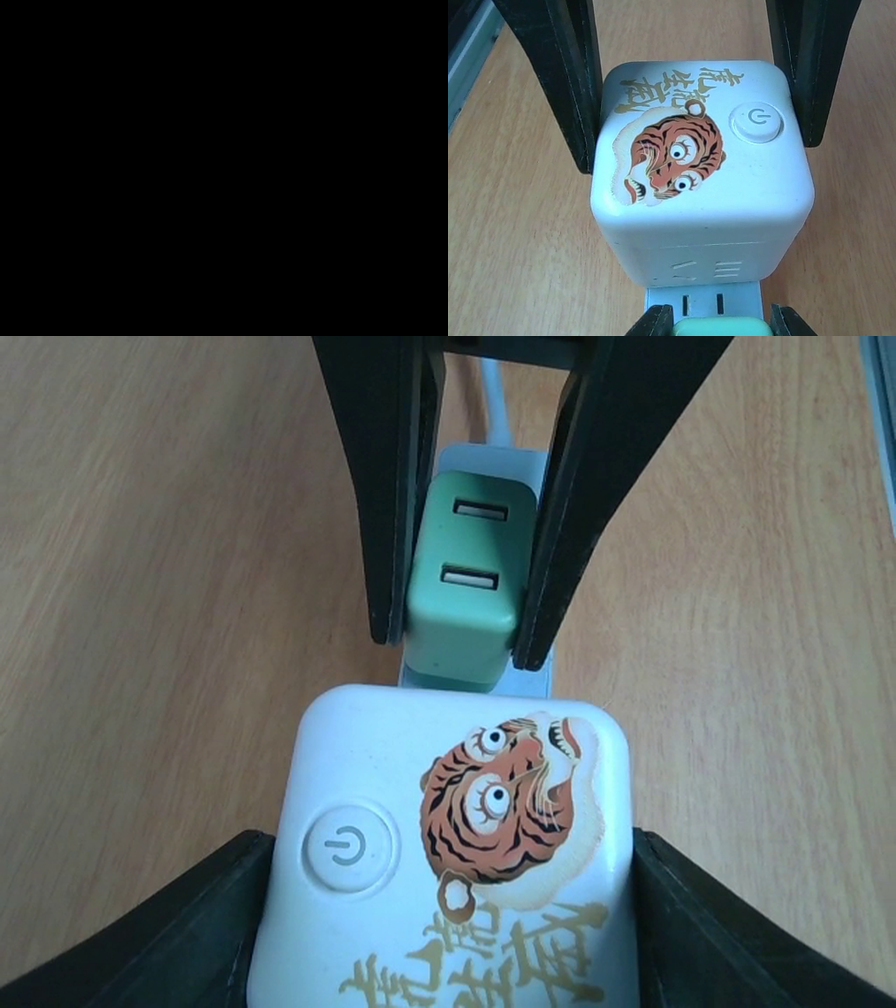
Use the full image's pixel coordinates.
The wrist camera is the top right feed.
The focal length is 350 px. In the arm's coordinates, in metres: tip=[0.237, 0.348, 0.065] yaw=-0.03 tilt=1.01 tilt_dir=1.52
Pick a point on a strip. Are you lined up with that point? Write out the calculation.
Strip: at (703, 303)
Where the gripper would land, going straight down: (720, 326)
Error right in the image ≈ -0.005 m
Error up in the image ≈ 0.014 m
Image right, in the arm's axes = (cos(yaw), sin(yaw)) = (cos(-0.03), sin(-0.03)) = (1.000, -0.030)
Image up, in the arm's axes = (-sin(yaw), cos(yaw)) = (0.030, 1.000)
Move = error right × image right + error up × image up = -0.005 × (1.000, -0.030) + 0.014 × (0.030, 1.000) = (-0.005, 0.014) m
New position = tip + move = (0.237, 0.348) + (-0.005, 0.014) = (0.232, 0.362) m
Distance to move = √((-0.005)² + 0.014²) = 0.015 m
Lined up (within 0.02 m)? 0.015 < 0.02, so yes
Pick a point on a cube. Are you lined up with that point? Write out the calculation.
Cube: at (700, 179)
Where the gripper would land, going straight down: (720, 326)
Error right in the image ≈ -0.006 m
Error up in the image ≈ 0.028 m
Image right, in the arm's axes = (cos(yaw), sin(yaw)) = (cos(-0.03), sin(-0.03)) = (1.000, -0.030)
Image up, in the arm's axes = (-sin(yaw), cos(yaw)) = (0.030, 1.000)
Move = error right × image right + error up × image up = -0.006 × (1.000, -0.030) + 0.028 × (0.030, 1.000) = (-0.005, 0.028) m
New position = tip + move = (0.237, 0.348) + (-0.005, 0.028) = (0.232, 0.376) m
Distance to move = √((-0.005)² + 0.028²) = 0.028 m
Lined up (within 0.02 m)? 0.028 ≥ 0.02, so no
